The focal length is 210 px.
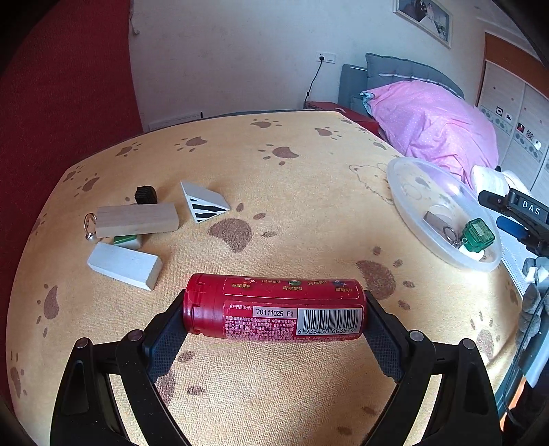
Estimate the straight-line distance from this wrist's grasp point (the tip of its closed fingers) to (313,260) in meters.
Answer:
0.071

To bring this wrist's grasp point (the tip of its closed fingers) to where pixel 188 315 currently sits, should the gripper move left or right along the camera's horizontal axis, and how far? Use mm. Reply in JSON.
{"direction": "left", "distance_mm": 40}

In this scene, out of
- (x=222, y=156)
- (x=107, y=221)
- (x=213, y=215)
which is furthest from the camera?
(x=222, y=156)

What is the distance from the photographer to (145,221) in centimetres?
17.8

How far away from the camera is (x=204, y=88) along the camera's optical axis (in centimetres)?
115.6

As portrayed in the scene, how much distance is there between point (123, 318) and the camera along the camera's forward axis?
13.8cm

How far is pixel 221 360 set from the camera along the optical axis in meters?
0.129

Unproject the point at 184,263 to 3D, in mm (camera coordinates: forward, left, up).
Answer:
(182, 84, -28)

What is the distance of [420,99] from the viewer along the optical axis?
3.119 feet

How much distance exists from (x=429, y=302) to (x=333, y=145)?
30.5 cm

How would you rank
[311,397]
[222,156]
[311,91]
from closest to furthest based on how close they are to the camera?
[311,397]
[222,156]
[311,91]

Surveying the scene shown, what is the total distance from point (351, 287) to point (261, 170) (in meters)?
0.222

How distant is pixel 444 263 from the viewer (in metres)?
0.191

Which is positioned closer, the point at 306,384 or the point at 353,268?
the point at 306,384

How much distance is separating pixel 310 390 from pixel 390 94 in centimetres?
172.9

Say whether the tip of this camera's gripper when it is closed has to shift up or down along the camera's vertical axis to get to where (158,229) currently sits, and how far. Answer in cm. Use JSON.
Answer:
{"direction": "up", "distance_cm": 3.8}

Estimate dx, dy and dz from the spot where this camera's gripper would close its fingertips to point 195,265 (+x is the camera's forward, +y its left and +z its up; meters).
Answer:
(0.051, 0.072, 0.006)

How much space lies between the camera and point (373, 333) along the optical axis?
0.276ft

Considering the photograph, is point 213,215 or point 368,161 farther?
point 368,161

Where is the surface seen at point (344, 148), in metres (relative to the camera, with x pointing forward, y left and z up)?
(0.353, -0.128, 0.157)

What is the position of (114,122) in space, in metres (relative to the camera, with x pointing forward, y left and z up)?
(0.671, 0.754, 0.520)

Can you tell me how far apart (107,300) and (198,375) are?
114mm

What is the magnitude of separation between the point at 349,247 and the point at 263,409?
6.49 inches

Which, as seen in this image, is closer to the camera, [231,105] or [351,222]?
[351,222]

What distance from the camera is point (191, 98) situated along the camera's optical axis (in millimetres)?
1177

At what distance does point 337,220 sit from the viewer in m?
0.226

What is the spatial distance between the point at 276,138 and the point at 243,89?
1.252 meters
